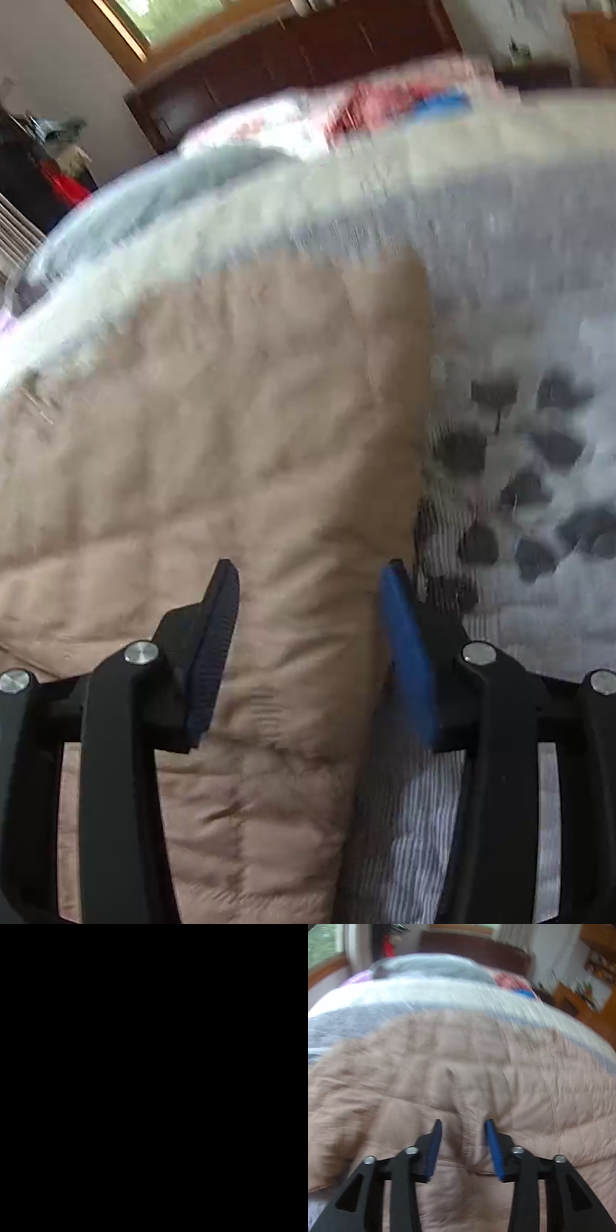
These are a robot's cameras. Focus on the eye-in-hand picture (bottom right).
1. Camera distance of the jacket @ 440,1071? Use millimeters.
173 mm.
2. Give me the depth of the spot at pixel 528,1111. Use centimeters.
16.6 cm.
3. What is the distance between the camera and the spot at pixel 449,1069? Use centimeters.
17.7 cm.
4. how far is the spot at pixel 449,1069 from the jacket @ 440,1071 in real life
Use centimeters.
1.1 cm.
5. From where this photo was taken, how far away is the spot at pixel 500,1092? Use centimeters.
17.4 cm.
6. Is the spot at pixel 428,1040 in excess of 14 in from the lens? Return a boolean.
False
